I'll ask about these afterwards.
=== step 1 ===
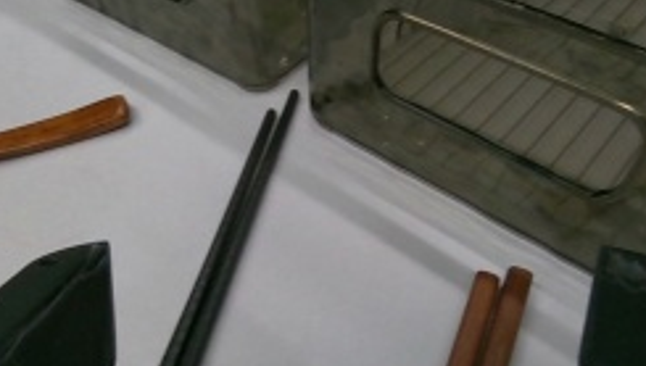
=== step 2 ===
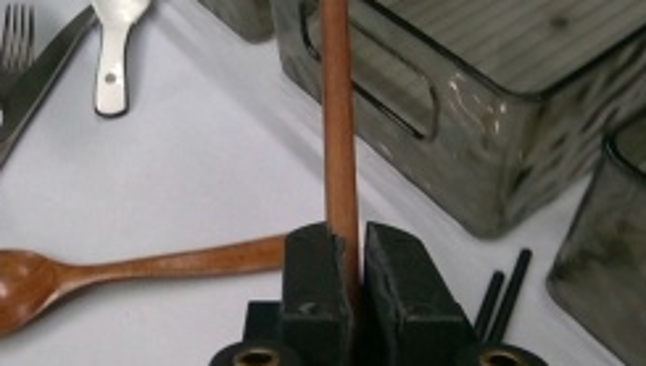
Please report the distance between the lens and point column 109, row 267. Roughly 22.5 centimetres
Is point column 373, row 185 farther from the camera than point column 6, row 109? No
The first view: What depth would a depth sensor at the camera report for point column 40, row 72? Roughly 26.6 centimetres
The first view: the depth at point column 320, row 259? Roughly 18.9 centimetres
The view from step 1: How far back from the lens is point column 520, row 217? Roughly 18.8 centimetres
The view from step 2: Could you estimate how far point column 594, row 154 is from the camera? Roughly 23.3 centimetres
